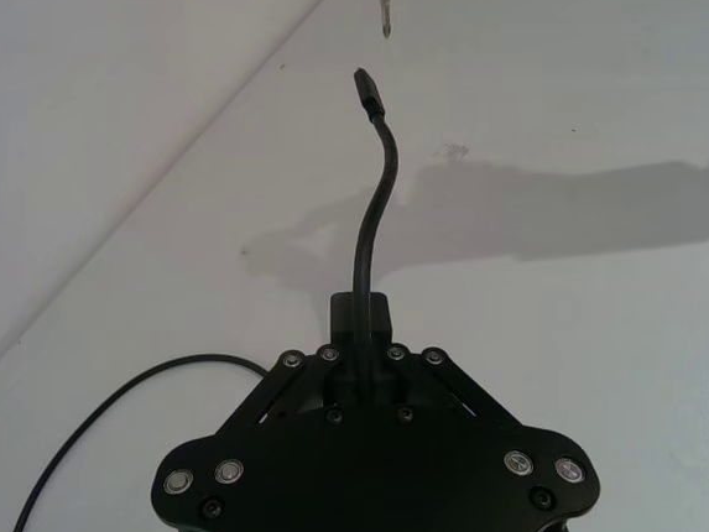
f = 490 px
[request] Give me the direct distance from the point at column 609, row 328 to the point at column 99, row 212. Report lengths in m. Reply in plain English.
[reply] approx 0.436 m
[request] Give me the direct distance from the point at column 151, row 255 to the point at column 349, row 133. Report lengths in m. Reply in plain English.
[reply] approx 0.208 m
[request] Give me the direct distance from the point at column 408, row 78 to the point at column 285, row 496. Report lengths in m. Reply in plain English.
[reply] approx 0.456 m
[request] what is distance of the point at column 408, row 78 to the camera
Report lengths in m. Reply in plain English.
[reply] 0.481 m, roughly.
